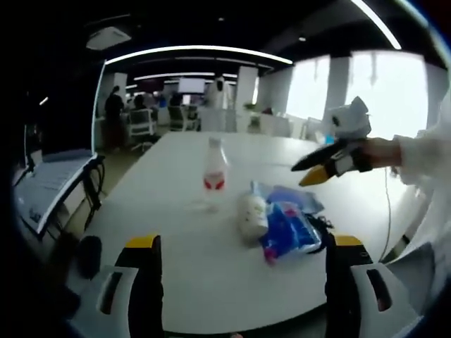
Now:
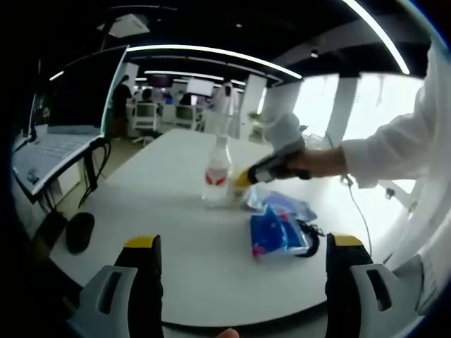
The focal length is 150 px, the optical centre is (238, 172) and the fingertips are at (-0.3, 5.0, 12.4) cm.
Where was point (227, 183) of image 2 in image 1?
[227, 185]
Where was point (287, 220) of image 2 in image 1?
[296, 216]
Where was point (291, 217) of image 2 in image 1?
[299, 213]
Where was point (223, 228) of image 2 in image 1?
[228, 233]
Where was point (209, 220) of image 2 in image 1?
[213, 226]
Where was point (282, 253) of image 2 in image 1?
[294, 253]
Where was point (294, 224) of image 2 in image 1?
[303, 220]
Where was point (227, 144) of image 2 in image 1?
[221, 146]
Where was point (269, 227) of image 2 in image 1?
[278, 227]
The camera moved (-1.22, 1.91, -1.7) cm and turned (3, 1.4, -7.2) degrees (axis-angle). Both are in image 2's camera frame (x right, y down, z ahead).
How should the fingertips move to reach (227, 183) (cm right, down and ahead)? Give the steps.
Match in image 1: (227, 185)
Lens distortion: small
Corrected for the turn = (227, 185) rotated by (-3, -1.4, 7.2) degrees = (221, 191)
Disparity in y = 191 - 183 = 8 px, too small to triangulate
Depth ~ 36.3 cm
Right of the camera = (x - centre x) * depth / focal length = (227 - 238) * 36.3 / 150 = -2.7 cm
Down from the camera = (y - centre y) * depth / focal length = (183 - 172) * 36.3 / 150 = 2.7 cm
From the fingertips = (right, down, depth) - fingertips = (-2.7, 2.7, 36.3) - (-0.3, 5.0, 12.4) = (-2.4, -2.3, 23.9) cm
Between the fingers? no
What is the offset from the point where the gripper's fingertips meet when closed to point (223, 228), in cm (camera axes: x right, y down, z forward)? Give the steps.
Match in image 1: (228, 233)
Lens distortion: too large to triangulate
Depth ~ 31.0 cm
Right of the camera ~ -3.4 cm
Down from the camera ~ 12.2 cm
From the fingertips = (right, down, depth) - fingertips = (-3.4, 12.2, 31.0) - (-0.3, 5.0, 12.4) = (-3.1, 7.2, 18.6) cm
Between the fingers? no
